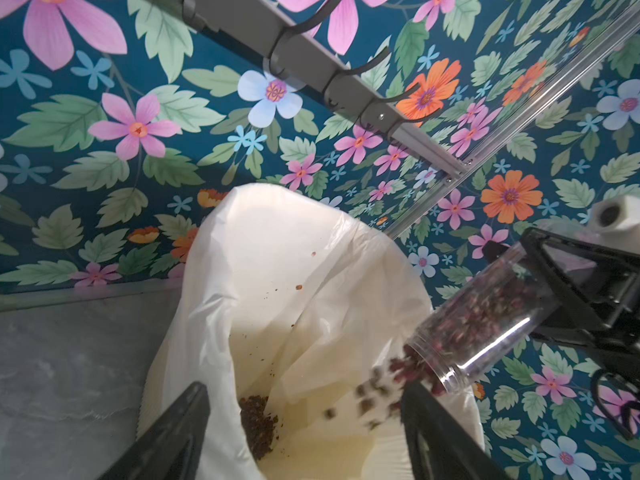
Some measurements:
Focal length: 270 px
farther item, the white liner near (272, 257) vs the jar near (483, 319): The white liner.
excess range of the surface at (544, 41) relative to the surface at (240, 47): 20.7 cm.
the surface at (591, 82) camera distance: 56.8 cm.
the surface at (433, 129) depth: 52.6 cm.
depth to the surface at (278, 404): 39.0 cm.
